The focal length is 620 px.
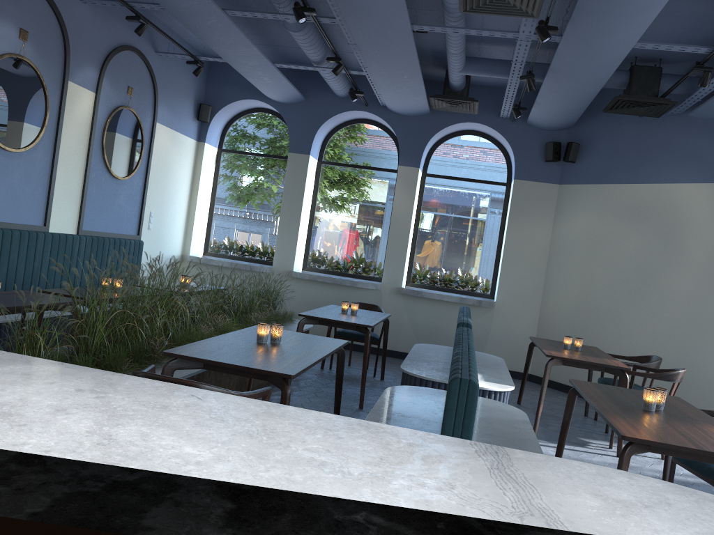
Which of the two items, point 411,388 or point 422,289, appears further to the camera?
point 422,289

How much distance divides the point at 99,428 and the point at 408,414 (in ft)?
10.1

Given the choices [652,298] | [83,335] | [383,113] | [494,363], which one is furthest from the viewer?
[383,113]

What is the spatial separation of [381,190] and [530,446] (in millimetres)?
6158

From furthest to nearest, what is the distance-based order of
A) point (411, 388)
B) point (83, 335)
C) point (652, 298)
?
point (652, 298), point (411, 388), point (83, 335)

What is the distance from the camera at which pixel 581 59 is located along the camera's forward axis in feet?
18.1

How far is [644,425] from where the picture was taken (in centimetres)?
302

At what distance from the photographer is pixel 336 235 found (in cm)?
933

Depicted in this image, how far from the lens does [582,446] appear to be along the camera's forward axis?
5.37 m

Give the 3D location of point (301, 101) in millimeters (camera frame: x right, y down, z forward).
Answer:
(-797, -2391, 8892)

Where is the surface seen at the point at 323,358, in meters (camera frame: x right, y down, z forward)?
(-0.20, 0.54, 3.67)

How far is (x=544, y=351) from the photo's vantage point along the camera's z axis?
552 cm

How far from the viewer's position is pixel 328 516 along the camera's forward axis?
87 cm

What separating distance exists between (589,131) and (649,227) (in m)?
1.57

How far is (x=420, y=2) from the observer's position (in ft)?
19.8

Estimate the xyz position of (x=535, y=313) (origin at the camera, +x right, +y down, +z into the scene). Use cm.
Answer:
(241, 63, 835)

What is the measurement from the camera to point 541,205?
8.34 meters

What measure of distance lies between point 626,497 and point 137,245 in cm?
758

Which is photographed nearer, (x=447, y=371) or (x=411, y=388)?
(x=411, y=388)

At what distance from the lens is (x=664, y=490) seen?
95cm

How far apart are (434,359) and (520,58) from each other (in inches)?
120

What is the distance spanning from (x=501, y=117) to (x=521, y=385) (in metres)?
3.72

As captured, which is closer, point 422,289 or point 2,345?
point 2,345
